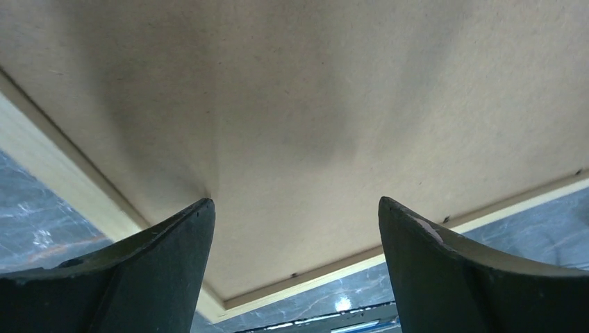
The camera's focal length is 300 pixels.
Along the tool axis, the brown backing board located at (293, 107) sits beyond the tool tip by 2.9 cm.
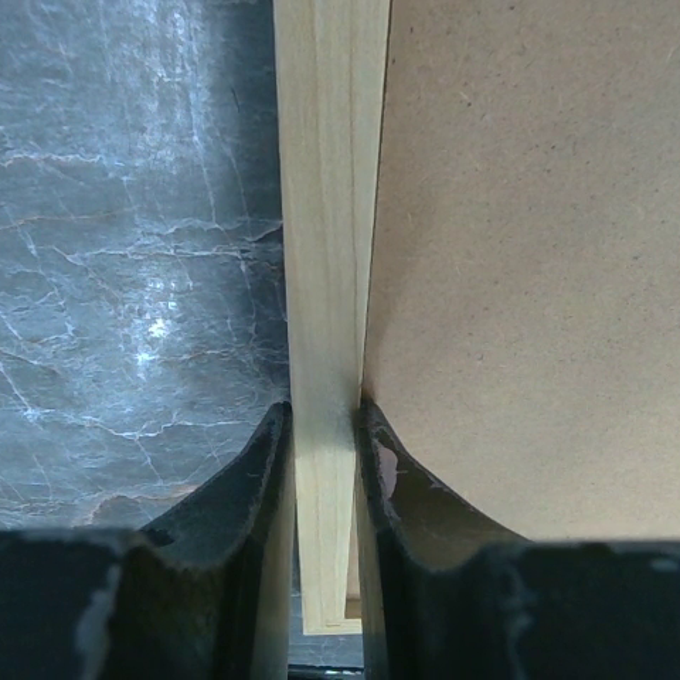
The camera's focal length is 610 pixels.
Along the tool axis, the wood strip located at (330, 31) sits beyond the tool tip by 1.2 cm.
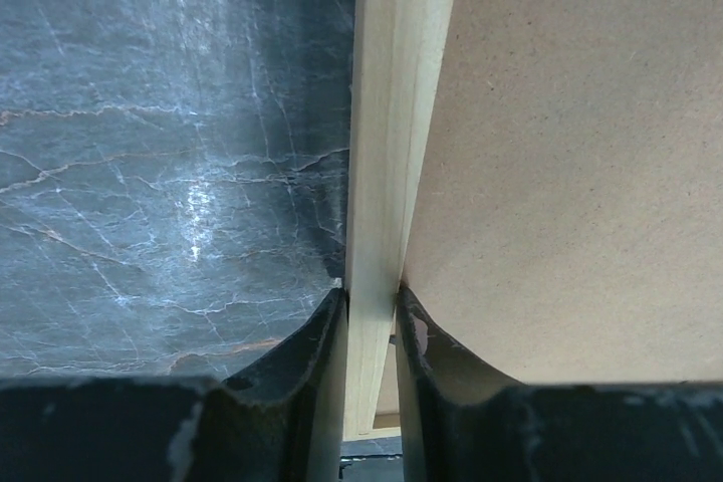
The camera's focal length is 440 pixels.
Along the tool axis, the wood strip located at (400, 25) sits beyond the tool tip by 1.1 cm.
